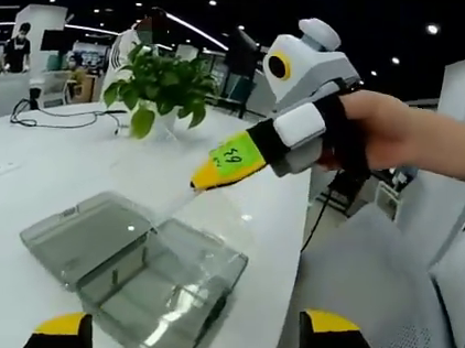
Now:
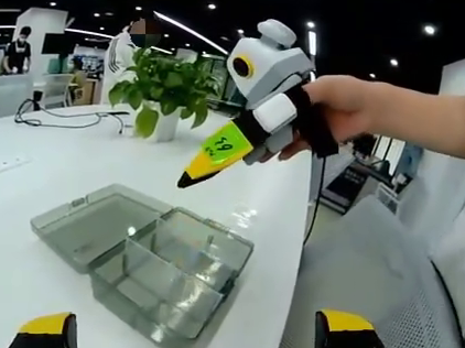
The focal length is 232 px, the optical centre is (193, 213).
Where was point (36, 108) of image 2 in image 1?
[33, 107]
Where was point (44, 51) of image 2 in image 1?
[43, 47]
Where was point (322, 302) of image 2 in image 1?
hidden
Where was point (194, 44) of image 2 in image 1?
[194, 40]
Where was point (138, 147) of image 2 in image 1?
[133, 149]
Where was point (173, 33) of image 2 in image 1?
[173, 29]
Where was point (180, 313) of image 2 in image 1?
[170, 330]
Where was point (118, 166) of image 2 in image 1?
[112, 170]
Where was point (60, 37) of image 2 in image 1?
[59, 34]
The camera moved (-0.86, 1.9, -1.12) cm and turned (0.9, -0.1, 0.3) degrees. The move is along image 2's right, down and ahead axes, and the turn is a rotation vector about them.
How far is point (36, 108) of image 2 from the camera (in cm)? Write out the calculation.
Same point in image 1: (33, 107)
Lens distortion: too large to triangulate
Estimated depth ≈ 198.2 cm
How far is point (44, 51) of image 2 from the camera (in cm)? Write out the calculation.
Same point in image 1: (43, 47)
Lens distortion: too large to triangulate
Estimated depth ≈ 230.4 cm
